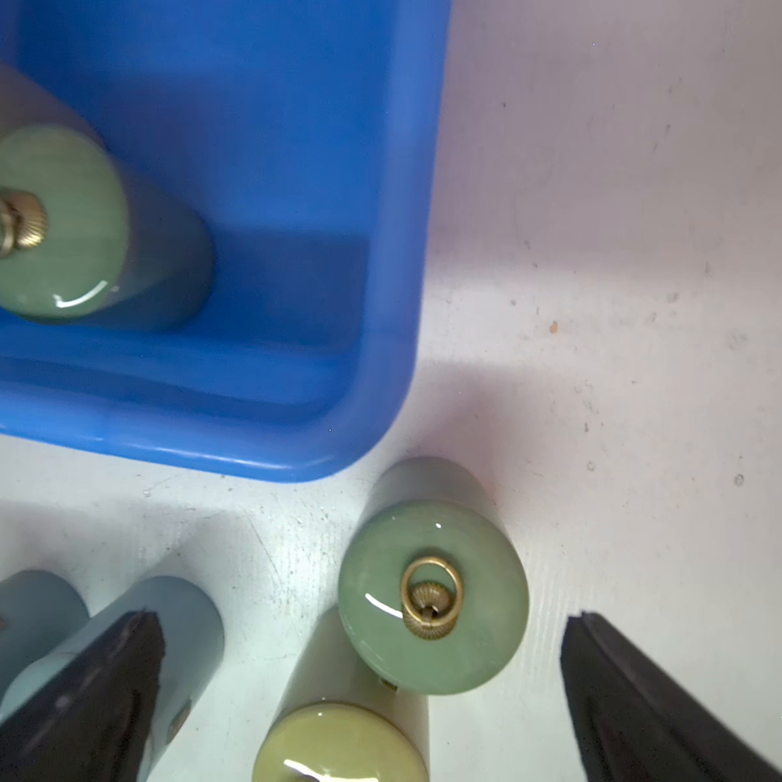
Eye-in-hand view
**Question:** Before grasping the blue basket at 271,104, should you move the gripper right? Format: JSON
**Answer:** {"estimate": false}

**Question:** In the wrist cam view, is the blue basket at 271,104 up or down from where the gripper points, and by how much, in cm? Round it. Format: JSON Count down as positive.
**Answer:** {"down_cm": -11}

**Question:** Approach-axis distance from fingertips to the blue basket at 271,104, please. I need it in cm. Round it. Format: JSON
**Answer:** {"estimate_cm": 24}

